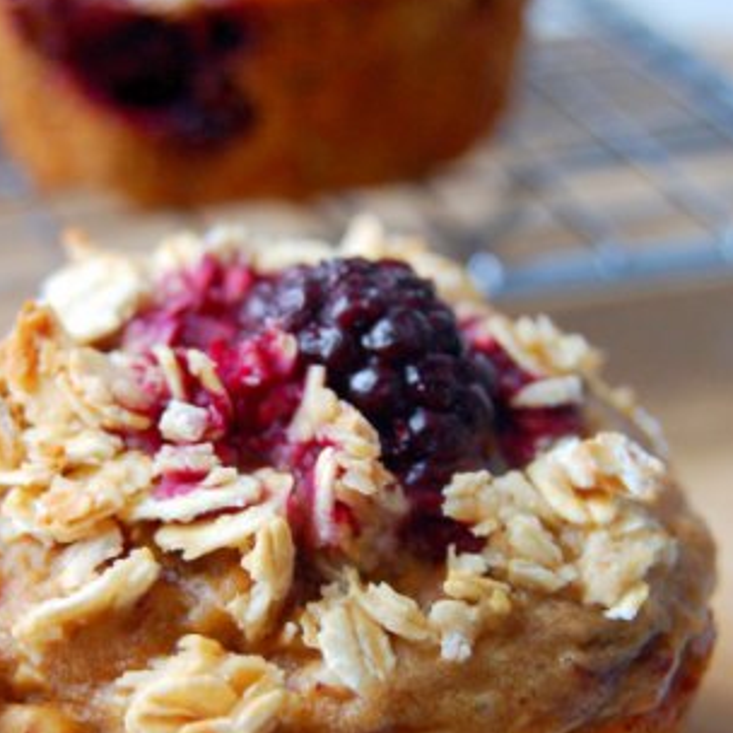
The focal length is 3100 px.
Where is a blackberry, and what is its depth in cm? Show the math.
Location: (389, 360)
Endpoints: (300, 266), (485, 461)
Apparent size = √((485 - 300)² + (461 - 266)²) = 269 px
Physical size ≈ 2.1 cm
Distance from the camera = focal length · physical size / apparent size = 3100 · 2.1 / 269 = 24.2 cm
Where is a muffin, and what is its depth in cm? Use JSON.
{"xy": [256, 635], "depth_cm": 23.1}
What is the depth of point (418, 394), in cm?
24.1
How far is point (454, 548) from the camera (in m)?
0.236
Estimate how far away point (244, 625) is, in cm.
23.1
